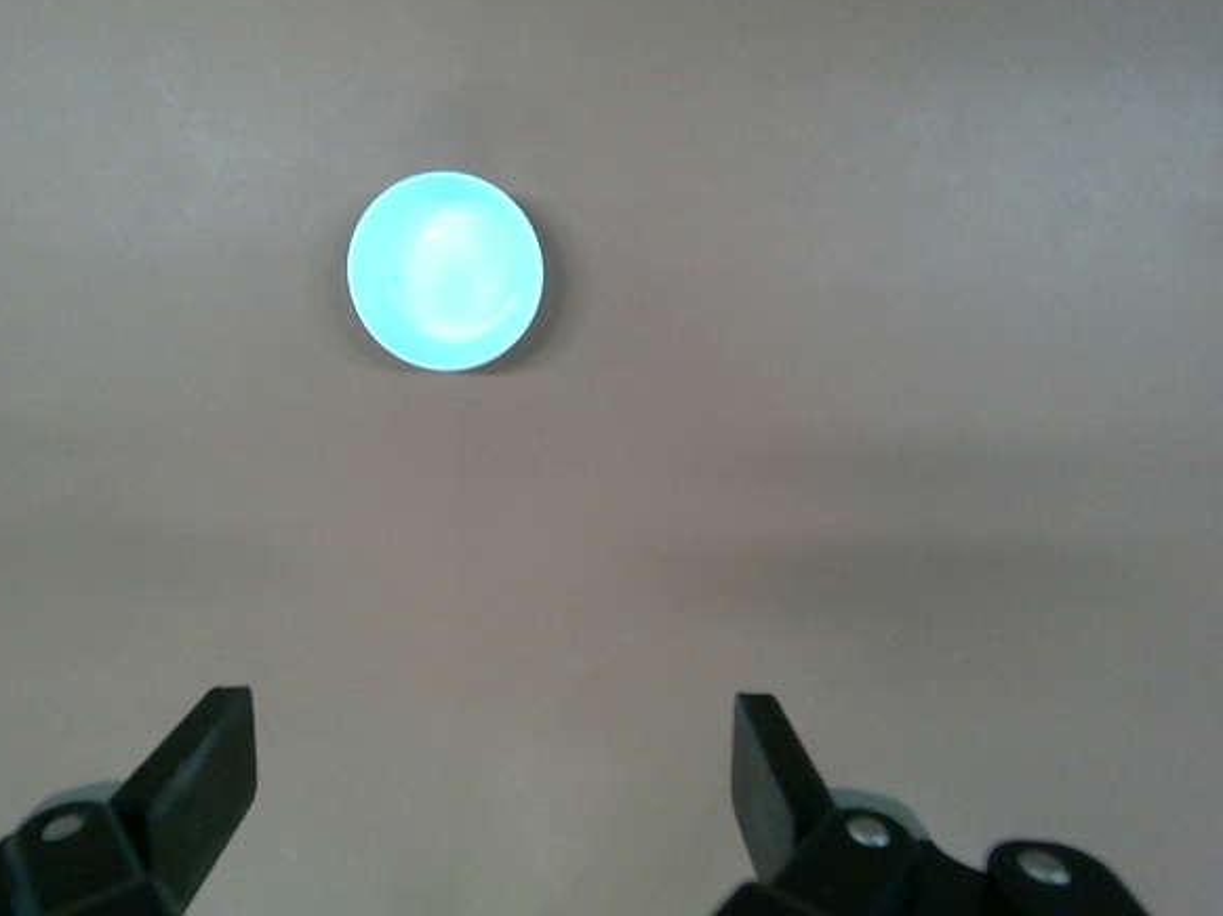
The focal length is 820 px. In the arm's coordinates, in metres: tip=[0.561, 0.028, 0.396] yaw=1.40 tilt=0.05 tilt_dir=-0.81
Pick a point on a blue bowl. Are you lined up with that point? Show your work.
Blue bowl: pixel (445, 251)
Going straight down, the gripper lands at: (550, 411)
Gap right in the image ≈ -0.066 m
Gap up in the image ≈ 0.108 m
Image right, in the arm's axes = (cos(yaw), sin(yaw)) = (cos(1.40), sin(1.40)) = (0.170, 0.985)
Image up, in the arm's axes = (-sin(yaw), cos(yaw)) = (-0.985, 0.170)
Move = gap right × image right + gap up × image up = -0.066 × (0.170, 0.985) + 0.108 × (-0.985, 0.170) = (-0.118, -0.047) m
Target = tip + move = (0.561, 0.028) + (-0.118, -0.047) = (0.443, -0.019) m
Length of the move = √((-0.118)² + (-0.047)²) = 0.127 m
Lined up (within 0.02 m)? 0.127 ≥ 0.02, so no
